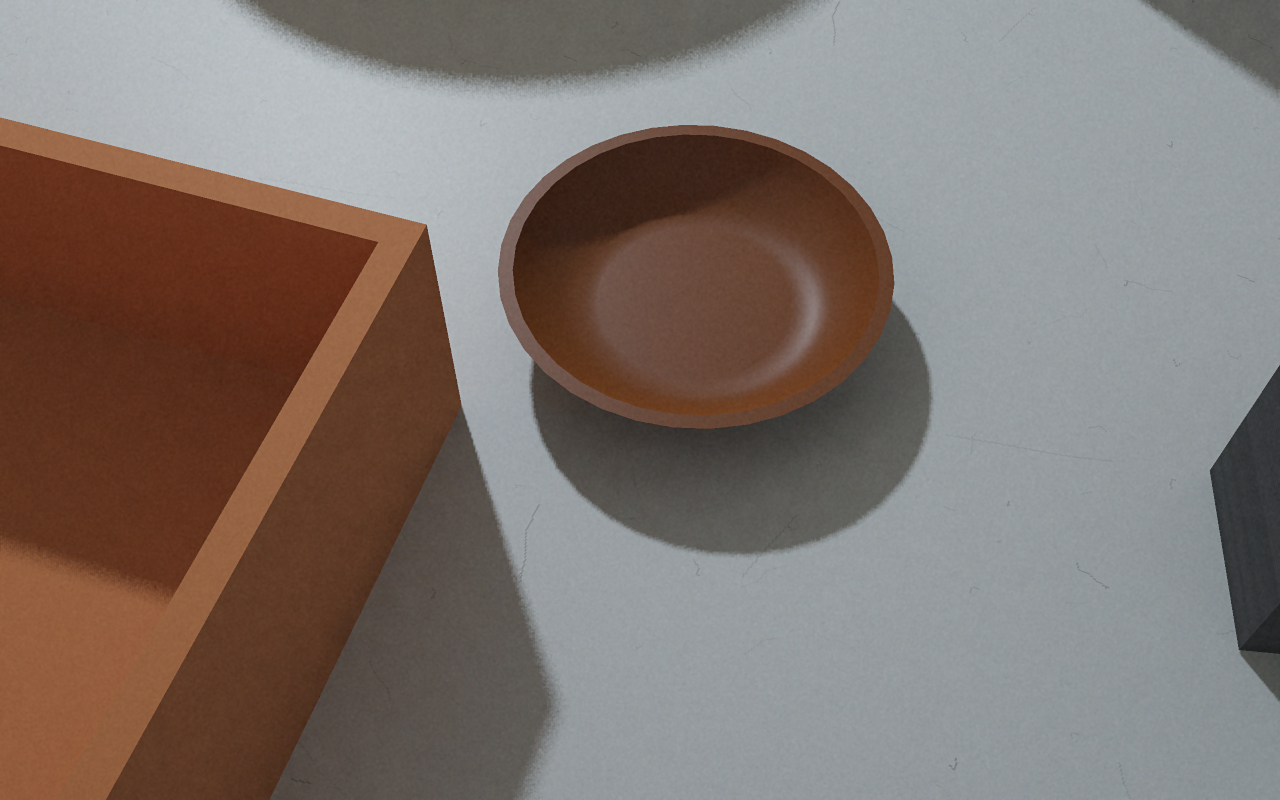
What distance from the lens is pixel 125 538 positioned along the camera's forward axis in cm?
24.8

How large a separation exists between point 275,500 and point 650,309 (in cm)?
10.5

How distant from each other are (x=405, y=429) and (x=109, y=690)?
67 millimetres

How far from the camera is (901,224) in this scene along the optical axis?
0.974 ft

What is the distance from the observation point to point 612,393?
0.259m

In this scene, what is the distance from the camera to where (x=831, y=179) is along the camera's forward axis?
0.283m

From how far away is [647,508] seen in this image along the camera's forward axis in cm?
25.5

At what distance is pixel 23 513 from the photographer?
0.825 feet

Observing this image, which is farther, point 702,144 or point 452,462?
point 702,144

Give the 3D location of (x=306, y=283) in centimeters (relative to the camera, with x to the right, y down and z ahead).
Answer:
(-6.0, -2.1, 24.0)

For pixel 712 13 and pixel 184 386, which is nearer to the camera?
pixel 184 386

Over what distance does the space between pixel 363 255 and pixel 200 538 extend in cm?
6.4

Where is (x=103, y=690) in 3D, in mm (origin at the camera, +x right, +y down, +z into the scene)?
(-93, 50, 231)

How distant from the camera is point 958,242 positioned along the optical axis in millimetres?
294

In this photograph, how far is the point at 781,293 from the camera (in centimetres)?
28.0

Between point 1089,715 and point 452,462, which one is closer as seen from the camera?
point 1089,715

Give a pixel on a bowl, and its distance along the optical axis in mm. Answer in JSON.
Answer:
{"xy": [696, 276], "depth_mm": 283}

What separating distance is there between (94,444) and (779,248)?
14.4cm
